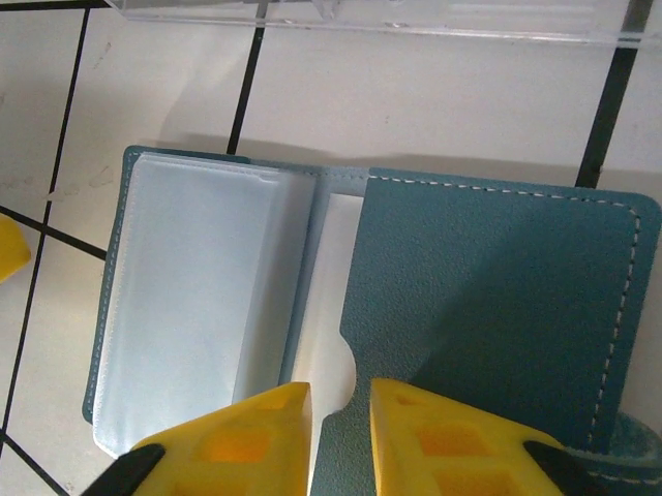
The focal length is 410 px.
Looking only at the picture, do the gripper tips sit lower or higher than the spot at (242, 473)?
Higher.

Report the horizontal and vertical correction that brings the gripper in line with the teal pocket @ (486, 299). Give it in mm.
30 mm to the right and 26 mm up.

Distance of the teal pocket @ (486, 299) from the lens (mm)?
Roughly 85 mm.

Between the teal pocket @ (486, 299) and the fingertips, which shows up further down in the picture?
The fingertips.

